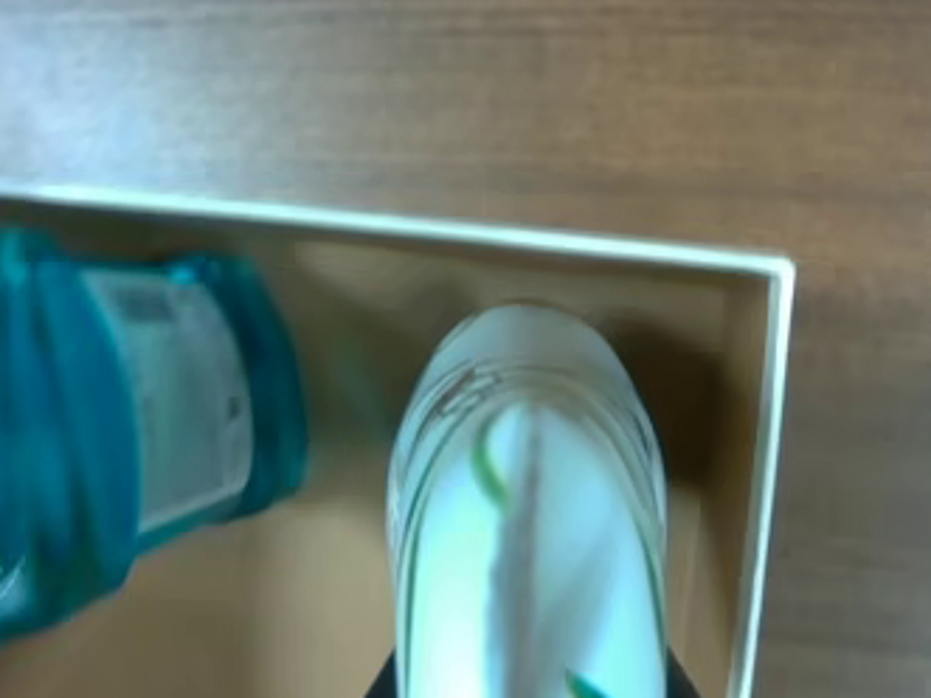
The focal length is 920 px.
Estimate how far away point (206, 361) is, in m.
0.221
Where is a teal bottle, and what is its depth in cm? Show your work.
Position in the image: (119, 364)
Endpoints: (41, 235), (123, 580)
Size in the image = √((123 − 41)² + (580 − 235)²) = 355 px
Actual size ≈ 7.0 cm
Distance = focal length × actual size / size in the image = 920 × 7.0 / 355 = 18.1 cm
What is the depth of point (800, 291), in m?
0.275
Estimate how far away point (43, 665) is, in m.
0.295
